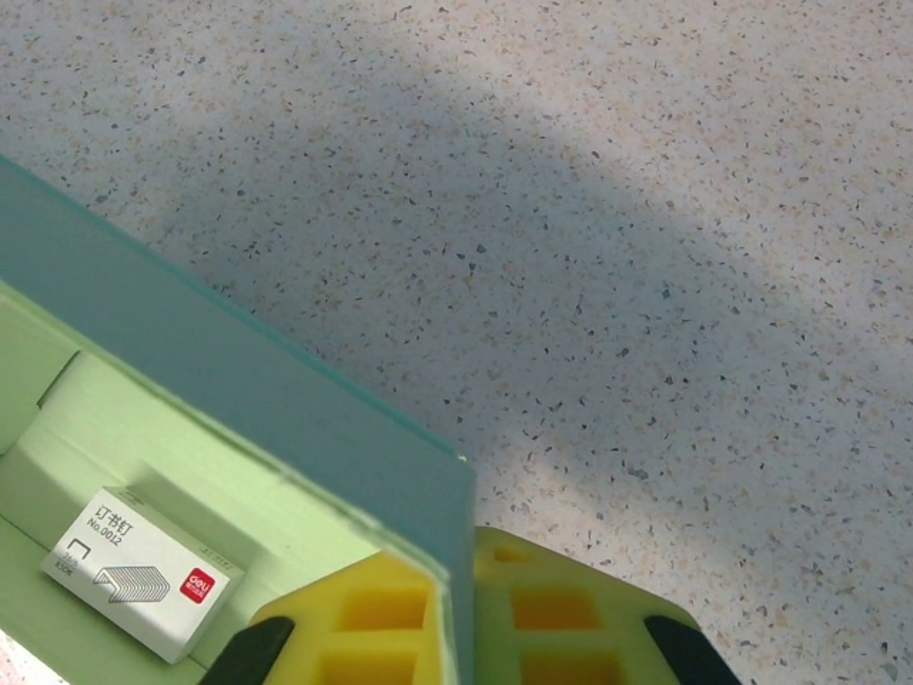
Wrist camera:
### Longest side of the small white staple box — how long?
5.6 cm.

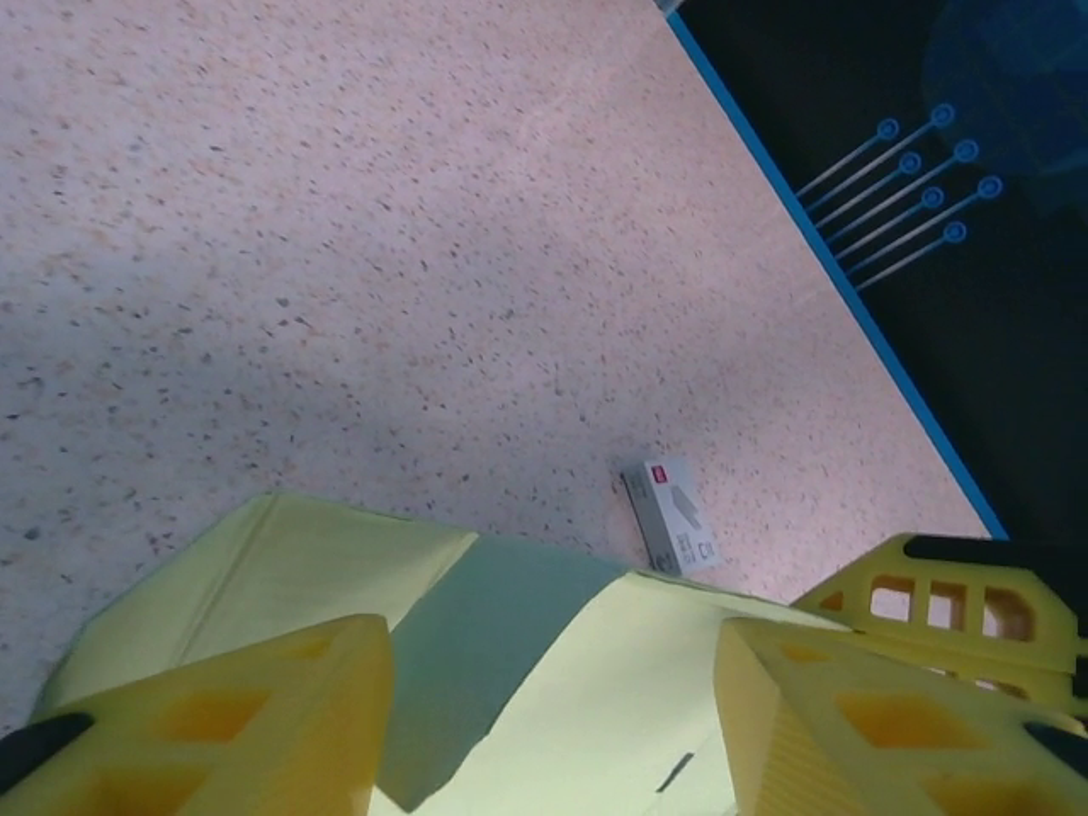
### Longest side of the box — how long?
5.3 cm.

